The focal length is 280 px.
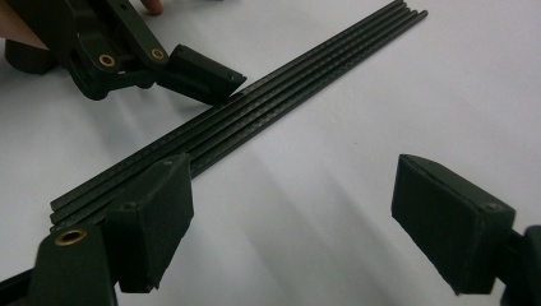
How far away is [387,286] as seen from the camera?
111mm

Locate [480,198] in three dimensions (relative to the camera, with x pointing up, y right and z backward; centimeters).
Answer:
(-1.1, 5.1, -6.7)

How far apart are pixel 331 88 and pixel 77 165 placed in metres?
0.15

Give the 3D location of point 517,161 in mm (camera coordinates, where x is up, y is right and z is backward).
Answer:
(-4, 116, -130)

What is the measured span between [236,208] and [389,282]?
0.236 ft

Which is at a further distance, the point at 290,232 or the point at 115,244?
the point at 290,232

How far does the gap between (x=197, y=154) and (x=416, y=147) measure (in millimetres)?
110

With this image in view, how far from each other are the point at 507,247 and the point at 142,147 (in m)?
0.15

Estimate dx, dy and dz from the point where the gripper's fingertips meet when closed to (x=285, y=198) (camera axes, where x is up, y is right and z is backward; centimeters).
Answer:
(-1.5, -0.2, -1.9)

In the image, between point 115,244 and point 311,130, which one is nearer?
point 115,244

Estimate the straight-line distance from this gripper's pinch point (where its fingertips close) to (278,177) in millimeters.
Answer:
25

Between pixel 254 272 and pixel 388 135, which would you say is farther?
pixel 388 135

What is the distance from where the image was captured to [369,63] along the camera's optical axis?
0.535 feet

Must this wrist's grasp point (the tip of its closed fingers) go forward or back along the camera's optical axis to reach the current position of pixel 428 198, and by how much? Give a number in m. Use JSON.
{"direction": "back", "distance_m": 0.033}

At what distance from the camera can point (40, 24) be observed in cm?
10.8

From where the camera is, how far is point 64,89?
174 mm

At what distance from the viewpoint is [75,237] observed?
0.06 m

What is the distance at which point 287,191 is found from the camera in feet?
0.43

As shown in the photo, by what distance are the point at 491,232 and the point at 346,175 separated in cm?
7.2

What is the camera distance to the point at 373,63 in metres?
0.16

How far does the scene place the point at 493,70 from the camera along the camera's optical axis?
0.504 feet

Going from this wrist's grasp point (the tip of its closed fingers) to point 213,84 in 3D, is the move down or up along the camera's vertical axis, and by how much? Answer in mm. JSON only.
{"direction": "up", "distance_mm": 41}

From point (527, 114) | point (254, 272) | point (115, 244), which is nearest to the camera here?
point (115, 244)

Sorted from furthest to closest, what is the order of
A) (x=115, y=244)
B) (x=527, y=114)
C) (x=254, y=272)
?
(x=527, y=114) > (x=254, y=272) > (x=115, y=244)

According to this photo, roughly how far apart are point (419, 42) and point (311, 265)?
0.14 metres

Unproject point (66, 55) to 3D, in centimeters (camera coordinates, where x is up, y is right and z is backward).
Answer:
(3.7, -7.8, -10.6)

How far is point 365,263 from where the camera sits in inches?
4.55
